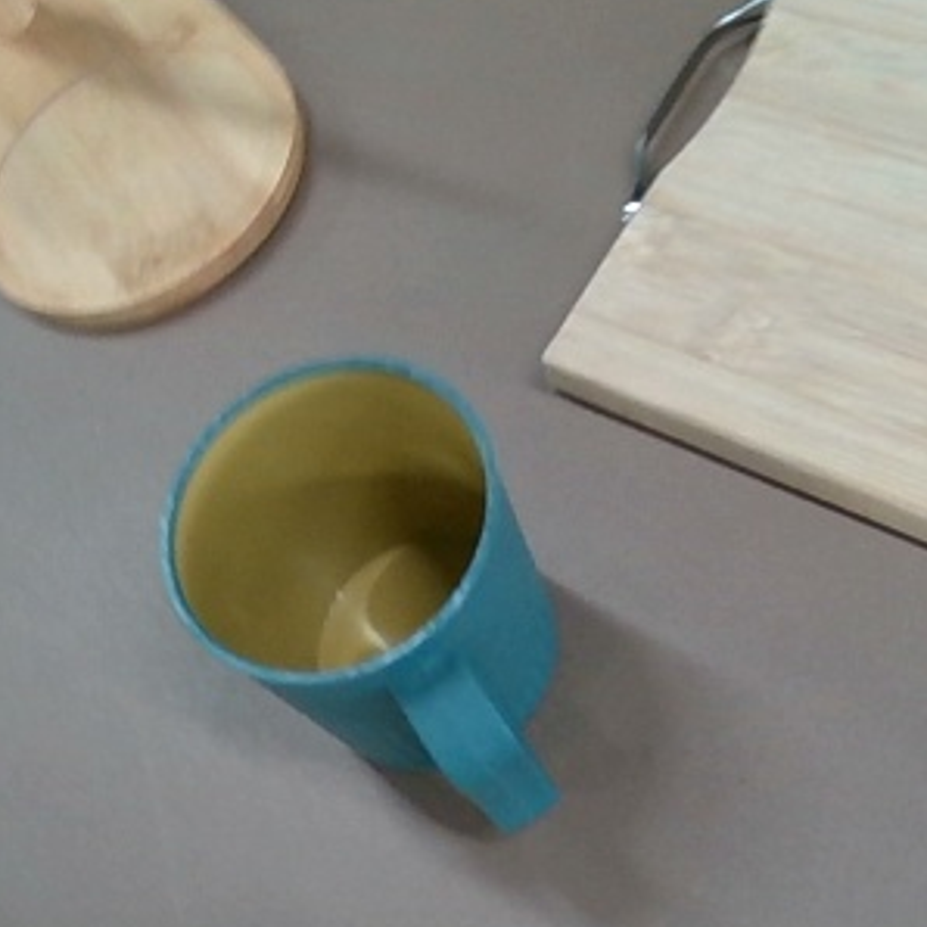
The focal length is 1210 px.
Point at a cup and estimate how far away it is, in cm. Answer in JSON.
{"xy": [343, 552], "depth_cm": 36.5}
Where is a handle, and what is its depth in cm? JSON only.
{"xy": [468, 738], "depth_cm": 26.9}
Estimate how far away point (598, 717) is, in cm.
34.5
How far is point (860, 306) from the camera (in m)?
0.36
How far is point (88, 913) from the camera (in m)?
0.36
